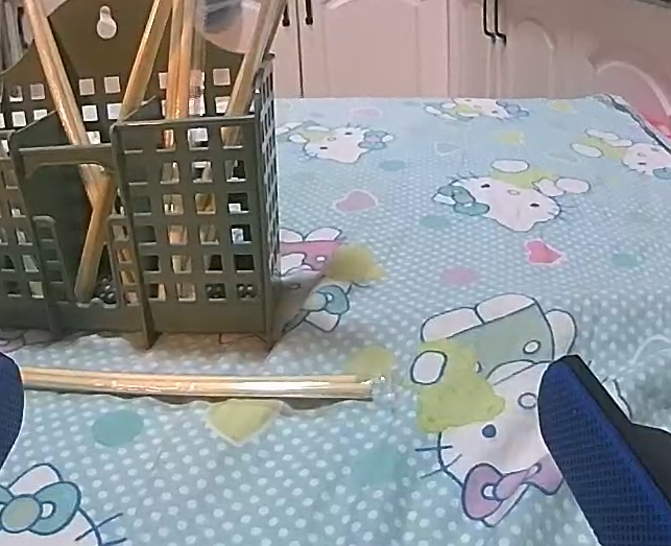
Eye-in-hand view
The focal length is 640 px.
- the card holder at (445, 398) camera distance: not in the image
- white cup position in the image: no white cup in view
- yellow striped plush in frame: no
- 3D dist the grey-green slotted utensil holder at (120, 208) to pixel (348, 465): 14.9cm
